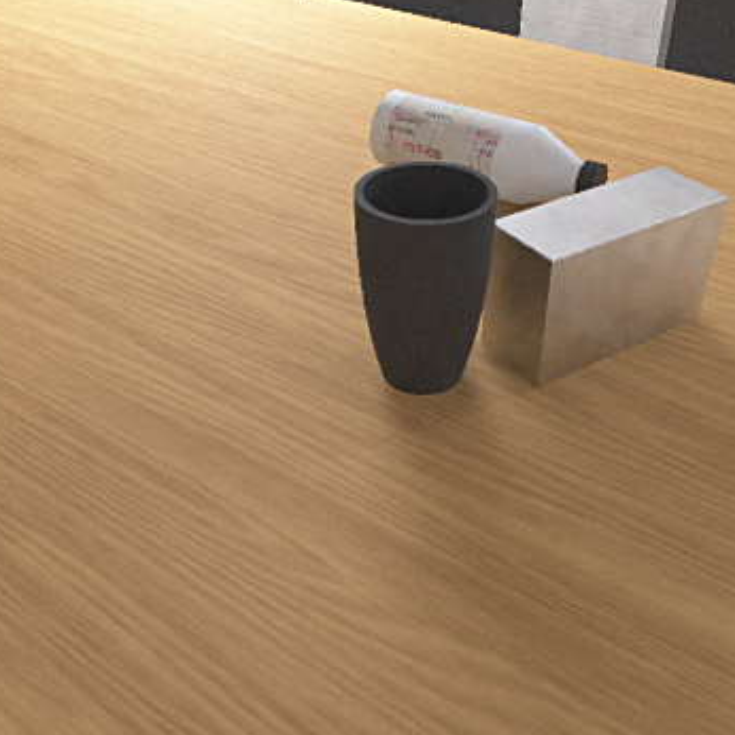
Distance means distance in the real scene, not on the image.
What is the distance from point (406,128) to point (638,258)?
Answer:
0.272m.
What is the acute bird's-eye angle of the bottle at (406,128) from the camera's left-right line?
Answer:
36 deg.
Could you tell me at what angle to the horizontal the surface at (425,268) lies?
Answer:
88 deg.
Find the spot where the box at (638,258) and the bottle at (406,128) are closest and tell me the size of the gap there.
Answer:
0.081m.
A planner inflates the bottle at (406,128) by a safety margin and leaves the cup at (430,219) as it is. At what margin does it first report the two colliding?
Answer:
0.178m.
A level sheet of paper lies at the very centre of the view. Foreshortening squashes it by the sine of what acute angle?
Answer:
36 deg.
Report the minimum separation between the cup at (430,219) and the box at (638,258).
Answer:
0.008m.
